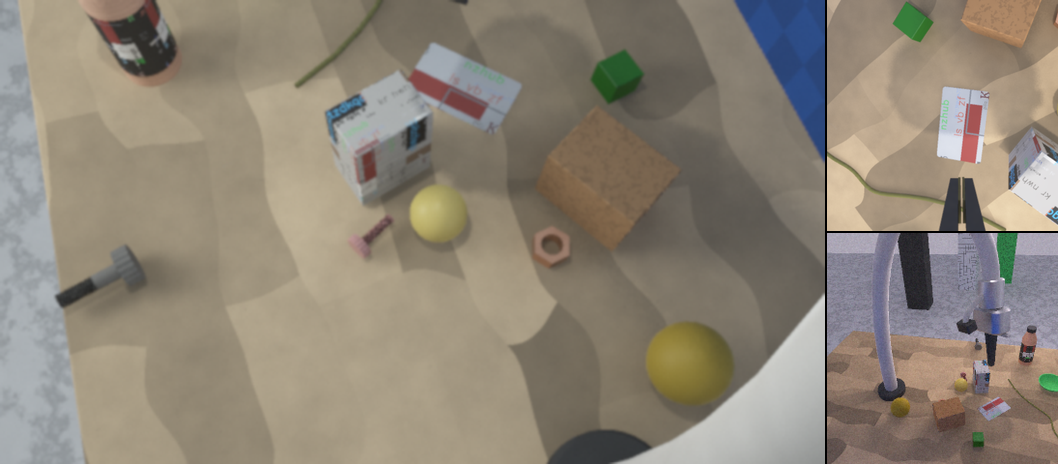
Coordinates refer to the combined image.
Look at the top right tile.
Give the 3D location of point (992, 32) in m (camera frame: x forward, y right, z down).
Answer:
(0.208, 0.044, -0.072)

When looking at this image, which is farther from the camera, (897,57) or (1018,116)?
(897,57)

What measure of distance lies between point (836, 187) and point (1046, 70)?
1.032 feet

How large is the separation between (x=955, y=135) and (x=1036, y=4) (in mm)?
159

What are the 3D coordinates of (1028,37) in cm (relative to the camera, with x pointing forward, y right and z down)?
(24.6, 8.9, -8.1)

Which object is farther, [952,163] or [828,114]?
[828,114]

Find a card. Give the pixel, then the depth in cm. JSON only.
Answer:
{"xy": [962, 124], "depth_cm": 28.0}

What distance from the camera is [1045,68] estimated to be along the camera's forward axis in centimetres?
24.7

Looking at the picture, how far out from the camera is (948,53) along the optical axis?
0.272m

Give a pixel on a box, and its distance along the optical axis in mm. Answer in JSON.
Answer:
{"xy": [1054, 182], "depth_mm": 181}

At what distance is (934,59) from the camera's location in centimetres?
27.7

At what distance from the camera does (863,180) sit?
32.9cm

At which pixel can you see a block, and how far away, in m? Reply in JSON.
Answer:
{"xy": [912, 22], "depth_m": 0.249}

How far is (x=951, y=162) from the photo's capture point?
293 mm

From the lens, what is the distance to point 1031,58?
249 millimetres

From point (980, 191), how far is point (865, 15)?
25.1cm

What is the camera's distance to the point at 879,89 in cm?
30.2

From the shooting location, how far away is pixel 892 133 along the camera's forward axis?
1.010 feet

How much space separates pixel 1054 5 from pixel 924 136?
0.200 metres

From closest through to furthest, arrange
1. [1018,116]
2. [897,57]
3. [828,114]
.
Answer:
[1018,116]
[897,57]
[828,114]
